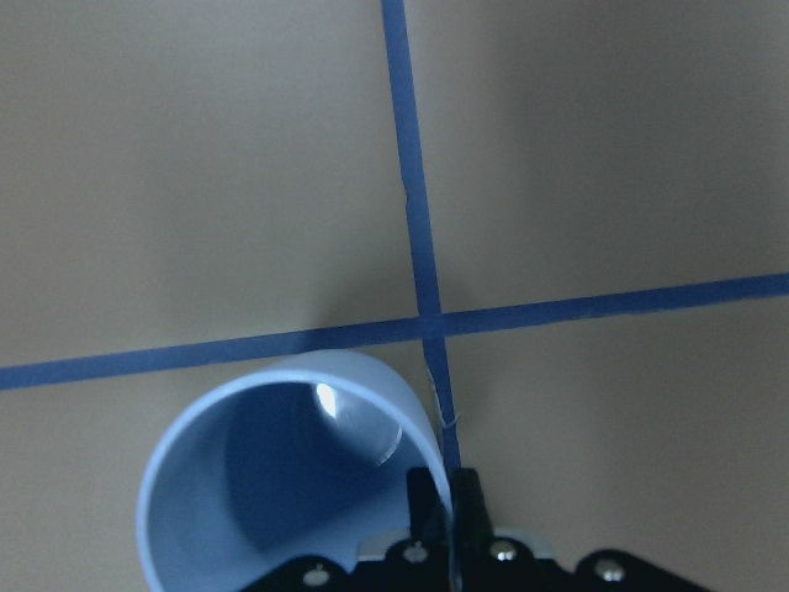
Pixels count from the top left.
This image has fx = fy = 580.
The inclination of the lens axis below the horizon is 87°.
